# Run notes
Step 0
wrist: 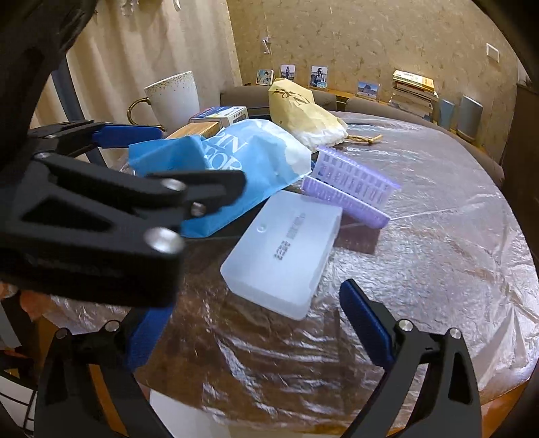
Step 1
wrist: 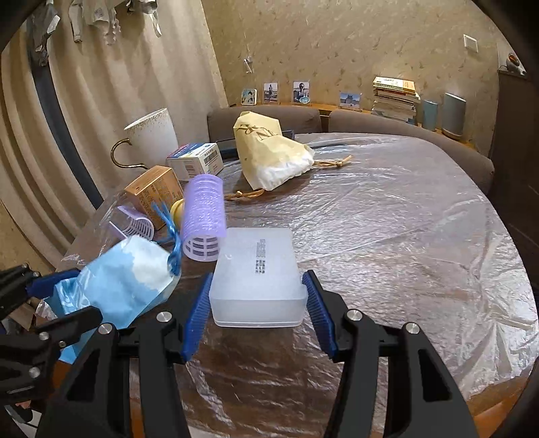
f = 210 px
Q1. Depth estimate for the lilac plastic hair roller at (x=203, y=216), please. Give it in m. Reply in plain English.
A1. From the lens, the lilac plastic hair roller at (x=203, y=216) is about 0.151 metres away.

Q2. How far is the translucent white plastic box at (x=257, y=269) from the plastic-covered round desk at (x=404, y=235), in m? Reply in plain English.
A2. distance from the translucent white plastic box at (x=257, y=269) to the plastic-covered round desk at (x=404, y=235) is roughly 0.160 metres

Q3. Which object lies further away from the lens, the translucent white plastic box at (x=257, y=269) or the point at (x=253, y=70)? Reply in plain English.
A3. Depth comparison of the translucent white plastic box at (x=257, y=269) and the point at (x=253, y=70): the farther is the point at (x=253, y=70).

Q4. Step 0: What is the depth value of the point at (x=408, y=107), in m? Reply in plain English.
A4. Looking through the camera, the point at (x=408, y=107) is about 0.776 metres away.

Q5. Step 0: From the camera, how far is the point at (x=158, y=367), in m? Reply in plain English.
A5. The depth of the point at (x=158, y=367) is 0.106 metres.

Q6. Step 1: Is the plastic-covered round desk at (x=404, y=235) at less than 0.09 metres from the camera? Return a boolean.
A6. False

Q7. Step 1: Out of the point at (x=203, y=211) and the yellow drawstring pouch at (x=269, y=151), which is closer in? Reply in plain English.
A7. Of the point at (x=203, y=211) and the yellow drawstring pouch at (x=269, y=151), nearest the camera position is the point at (x=203, y=211).

